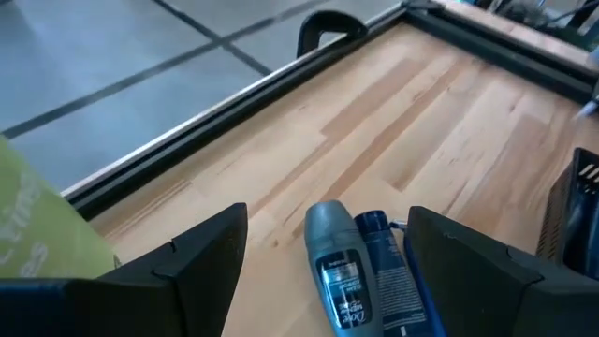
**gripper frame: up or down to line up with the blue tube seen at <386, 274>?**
In the tool frame, the vertical direction toward the blue tube seen at <386, 274> is down.

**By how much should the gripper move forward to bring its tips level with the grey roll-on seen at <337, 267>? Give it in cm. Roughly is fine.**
8cm along the approach axis.

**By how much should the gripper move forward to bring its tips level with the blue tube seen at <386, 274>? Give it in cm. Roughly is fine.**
10cm along the approach axis.

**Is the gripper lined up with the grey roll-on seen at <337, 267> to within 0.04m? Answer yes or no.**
no

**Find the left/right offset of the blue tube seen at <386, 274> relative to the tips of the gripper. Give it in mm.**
Something like 56mm to the right.

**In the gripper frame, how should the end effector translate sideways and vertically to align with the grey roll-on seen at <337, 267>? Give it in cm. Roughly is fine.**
The gripper should go 2cm to the right and 8cm down.

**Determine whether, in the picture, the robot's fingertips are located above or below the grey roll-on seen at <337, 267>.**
The robot's fingertips appear above the grey roll-on seen at <337, 267> in the picture.

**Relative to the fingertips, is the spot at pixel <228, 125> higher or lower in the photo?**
The spot at pixel <228, 125> is higher in the photo.

